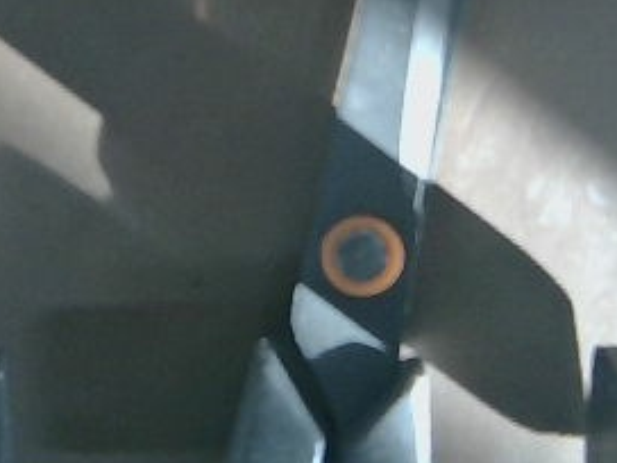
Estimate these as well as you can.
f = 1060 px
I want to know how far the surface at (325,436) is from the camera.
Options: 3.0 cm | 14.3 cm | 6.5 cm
14.3 cm
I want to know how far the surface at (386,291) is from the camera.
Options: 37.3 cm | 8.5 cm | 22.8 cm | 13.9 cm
13.9 cm
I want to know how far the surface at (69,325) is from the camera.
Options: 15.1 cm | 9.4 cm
15.1 cm
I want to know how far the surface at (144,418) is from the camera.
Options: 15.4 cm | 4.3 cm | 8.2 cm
15.4 cm
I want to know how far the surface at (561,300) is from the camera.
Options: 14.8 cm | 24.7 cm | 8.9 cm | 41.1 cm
14.8 cm
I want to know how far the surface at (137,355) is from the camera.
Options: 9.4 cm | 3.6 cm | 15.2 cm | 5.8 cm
15.2 cm
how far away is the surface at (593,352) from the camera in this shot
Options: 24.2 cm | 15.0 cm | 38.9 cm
15.0 cm
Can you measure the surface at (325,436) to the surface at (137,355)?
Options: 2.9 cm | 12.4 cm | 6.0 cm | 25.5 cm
2.9 cm
